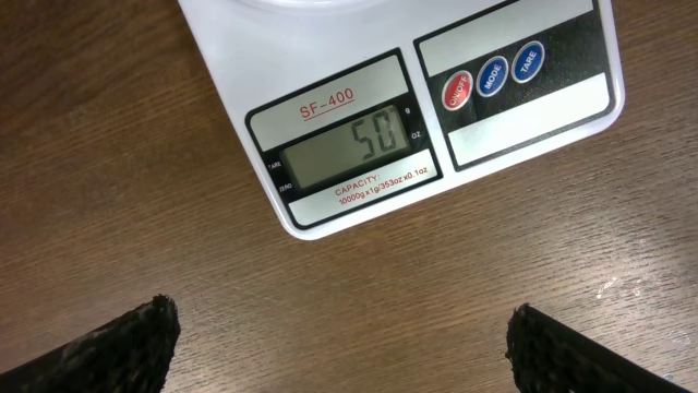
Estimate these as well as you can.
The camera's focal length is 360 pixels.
Operator: Determine the distance from the surface at 110,55 to the scale at pixel 339,55. No need to be exact.
Robot: The real-world distance between the surface at 110,55 and the scale at pixel 339,55 is approximately 113 millimetres.
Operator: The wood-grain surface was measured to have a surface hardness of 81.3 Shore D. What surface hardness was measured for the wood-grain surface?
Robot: The wood-grain surface has a measured hardness of 81.3 Shore D.
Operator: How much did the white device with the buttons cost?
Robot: The photo can't tell me that.
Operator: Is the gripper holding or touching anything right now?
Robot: No, the gripper's dark jaws are open with nothing between them.
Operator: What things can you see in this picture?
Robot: I can see a white digital scale, a brown wood-grain surface and two dark gripper jaws.
Operator: For this image, determine the depth of the surface at 103,198. No need to be exact.
Robot: The camera sees the surface at 103,198 at a depth of 178 millimetres.
